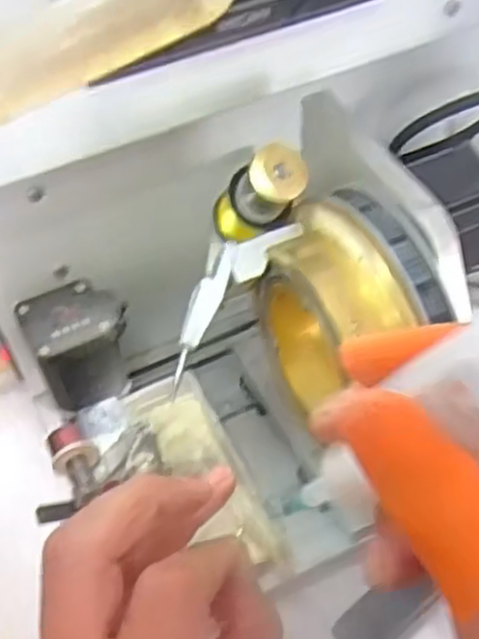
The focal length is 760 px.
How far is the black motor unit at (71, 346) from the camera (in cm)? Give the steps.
Endpoints: (60, 286), (106, 399)
Physical span ~ 6.5 cm
Span in the image = sqrt((106 - 60)**2 + (399 - 286)**2) = 122 px
Distance from the camera = focal length * physical span / span in the image = 760 * 6.5 / 122 = 40.5 cm
